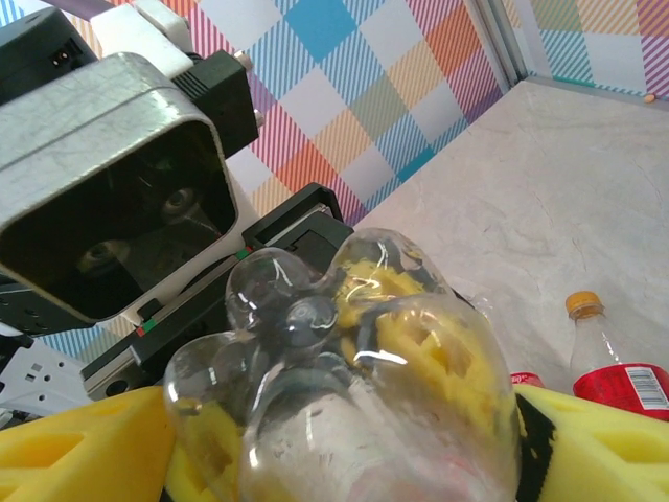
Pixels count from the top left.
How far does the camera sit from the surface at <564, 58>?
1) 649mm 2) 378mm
1) 649mm
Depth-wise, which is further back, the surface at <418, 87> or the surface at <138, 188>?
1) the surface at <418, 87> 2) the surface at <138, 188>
1) the surface at <418, 87>
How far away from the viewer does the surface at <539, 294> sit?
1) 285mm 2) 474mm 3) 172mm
2) 474mm
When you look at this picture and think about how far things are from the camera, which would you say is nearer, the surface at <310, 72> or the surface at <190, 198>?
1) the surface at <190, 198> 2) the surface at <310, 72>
1) the surface at <190, 198>
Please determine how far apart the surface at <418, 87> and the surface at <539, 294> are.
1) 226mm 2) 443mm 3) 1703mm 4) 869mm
2) 443mm
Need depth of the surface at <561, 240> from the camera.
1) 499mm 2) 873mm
1) 499mm
